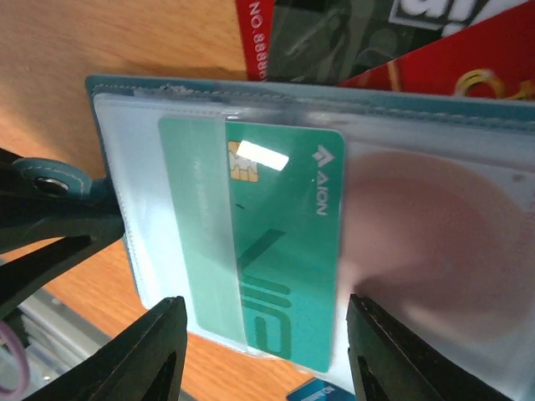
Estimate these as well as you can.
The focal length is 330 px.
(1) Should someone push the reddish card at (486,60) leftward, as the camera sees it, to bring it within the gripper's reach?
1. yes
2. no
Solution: 1
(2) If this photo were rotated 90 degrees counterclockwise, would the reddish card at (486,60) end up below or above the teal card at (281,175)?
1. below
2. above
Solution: 2
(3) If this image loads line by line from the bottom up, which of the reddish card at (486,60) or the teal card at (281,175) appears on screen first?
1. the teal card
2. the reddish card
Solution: 1
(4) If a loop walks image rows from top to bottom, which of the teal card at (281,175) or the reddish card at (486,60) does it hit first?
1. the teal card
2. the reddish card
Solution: 2
